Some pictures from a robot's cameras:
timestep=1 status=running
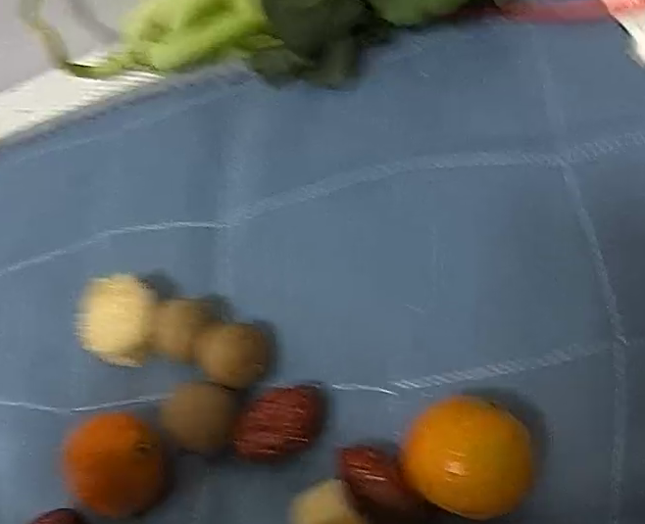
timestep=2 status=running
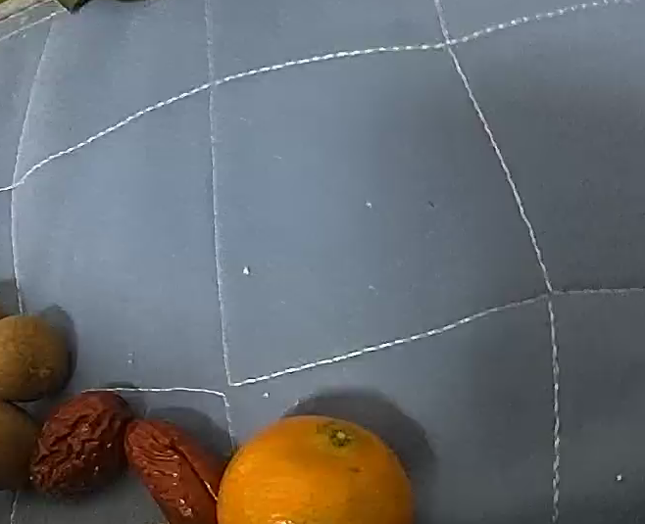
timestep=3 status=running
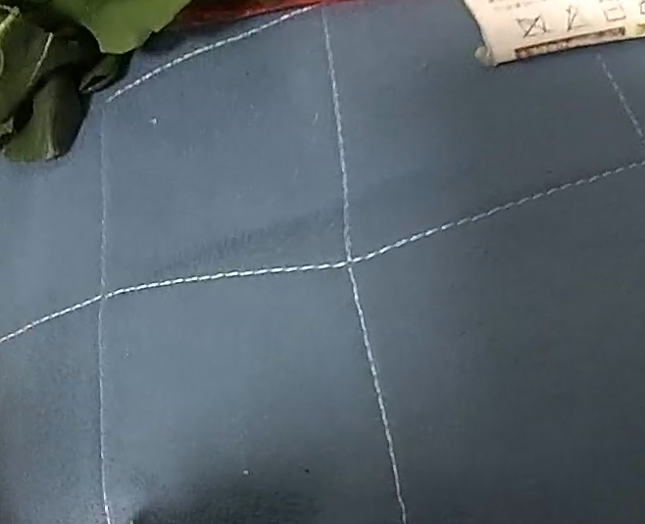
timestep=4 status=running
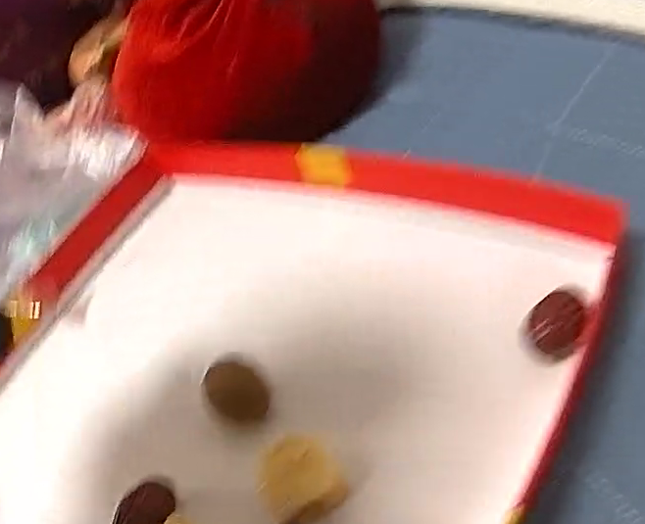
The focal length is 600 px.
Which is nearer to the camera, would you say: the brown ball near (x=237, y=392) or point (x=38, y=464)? The brown ball near (x=237, y=392)
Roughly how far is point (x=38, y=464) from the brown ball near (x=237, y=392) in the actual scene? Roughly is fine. 106 mm
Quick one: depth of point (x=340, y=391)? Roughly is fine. 205 mm
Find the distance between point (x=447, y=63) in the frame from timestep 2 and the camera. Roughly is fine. 131 mm
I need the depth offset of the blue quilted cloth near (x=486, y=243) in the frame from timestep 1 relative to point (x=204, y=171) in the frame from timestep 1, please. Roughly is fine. -61 mm
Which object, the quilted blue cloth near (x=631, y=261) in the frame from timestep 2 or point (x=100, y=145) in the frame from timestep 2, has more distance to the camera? Point (x=100, y=145) in the frame from timestep 2
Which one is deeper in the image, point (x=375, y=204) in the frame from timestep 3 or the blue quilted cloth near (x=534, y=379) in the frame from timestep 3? Point (x=375, y=204) in the frame from timestep 3
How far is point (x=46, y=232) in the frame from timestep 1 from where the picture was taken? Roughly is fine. 258 mm
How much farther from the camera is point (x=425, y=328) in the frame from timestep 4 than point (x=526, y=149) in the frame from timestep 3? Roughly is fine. 93 mm
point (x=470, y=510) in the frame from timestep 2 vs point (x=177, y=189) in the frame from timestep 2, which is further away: Point (x=177, y=189) in the frame from timestep 2
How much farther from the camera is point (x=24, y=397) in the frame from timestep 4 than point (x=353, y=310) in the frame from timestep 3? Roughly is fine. 145 mm
